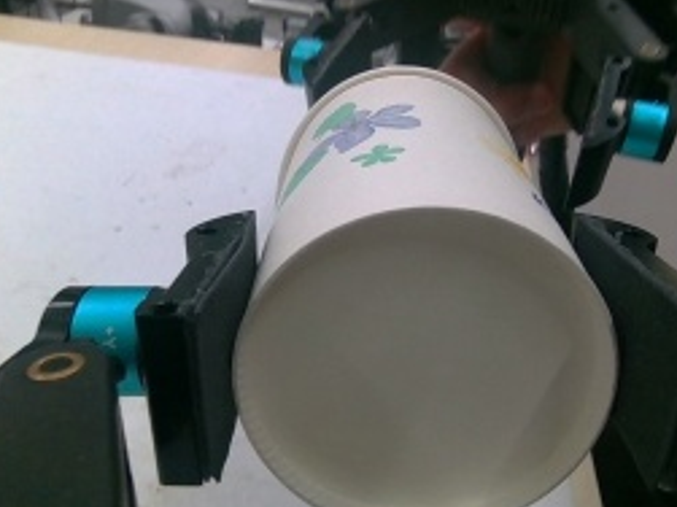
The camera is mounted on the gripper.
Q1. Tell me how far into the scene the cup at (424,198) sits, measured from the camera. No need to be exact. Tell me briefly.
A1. Maybe 0.07 m.

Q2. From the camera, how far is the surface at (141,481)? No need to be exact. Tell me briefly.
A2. Roughly 0.20 m from the viewpoint.

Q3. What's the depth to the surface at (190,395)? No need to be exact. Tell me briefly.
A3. Depth: 0.08 m.

